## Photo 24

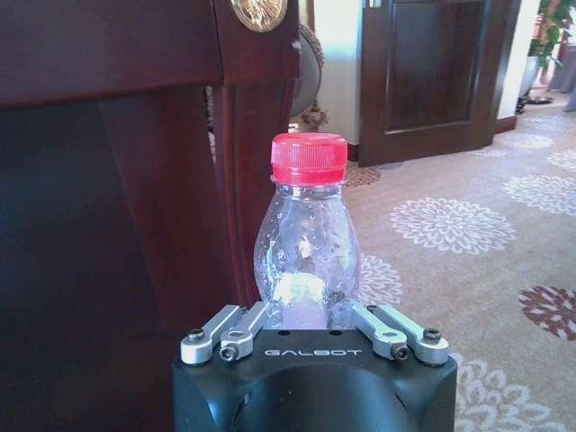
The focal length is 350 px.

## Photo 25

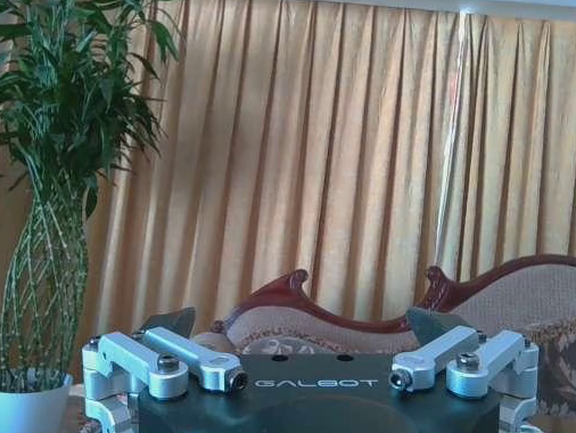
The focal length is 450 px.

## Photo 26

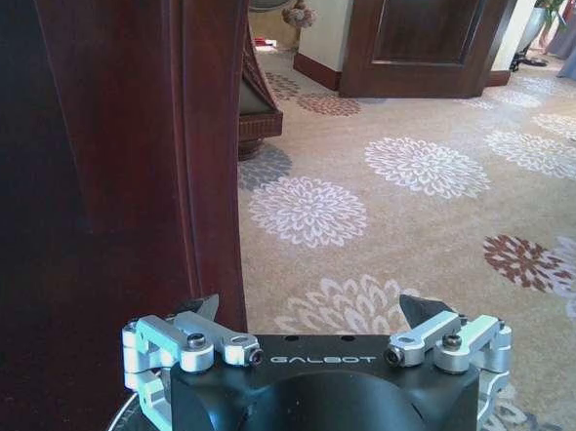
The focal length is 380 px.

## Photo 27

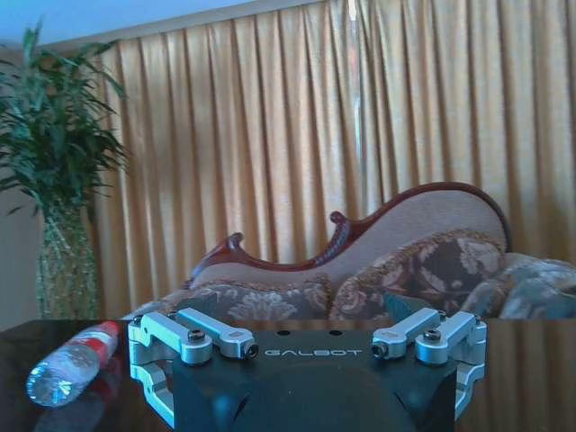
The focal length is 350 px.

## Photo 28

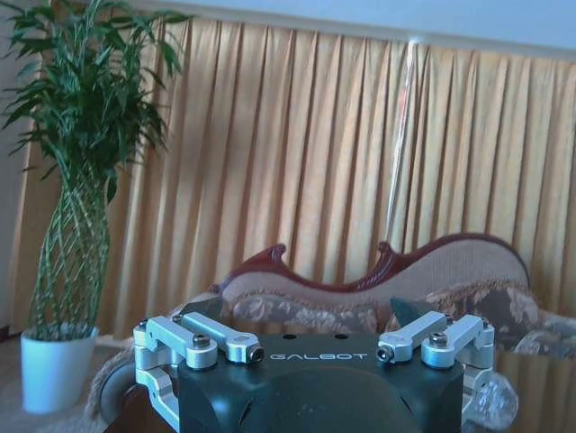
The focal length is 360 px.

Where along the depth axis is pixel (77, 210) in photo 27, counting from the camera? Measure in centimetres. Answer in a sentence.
The depth of pixel (77, 210) in photo 27 is 209 cm.
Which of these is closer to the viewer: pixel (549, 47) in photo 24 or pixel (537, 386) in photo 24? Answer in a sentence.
In the depth comparison of pixel (549, 47) in photo 24 and pixel (537, 386) in photo 24, the closer one is pixel (537, 386) in photo 24.
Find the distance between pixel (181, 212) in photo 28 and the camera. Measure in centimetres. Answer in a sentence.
The depth of pixel (181, 212) in photo 28 is 246 cm.
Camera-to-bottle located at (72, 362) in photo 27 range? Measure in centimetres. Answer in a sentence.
The camera sees the bottle located at (72, 362) in photo 27 at a depth of 44 cm.
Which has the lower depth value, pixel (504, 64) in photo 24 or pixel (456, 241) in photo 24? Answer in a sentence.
Between pixel (504, 64) in photo 24 and pixel (456, 241) in photo 24, the one closer to the camera is pixel (456, 241) in photo 24.
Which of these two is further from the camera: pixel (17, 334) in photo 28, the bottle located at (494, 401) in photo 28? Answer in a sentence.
Looking at pixel (17, 334) in photo 28 and the bottle located at (494, 401) in photo 28, the one further back is pixel (17, 334) in photo 28.
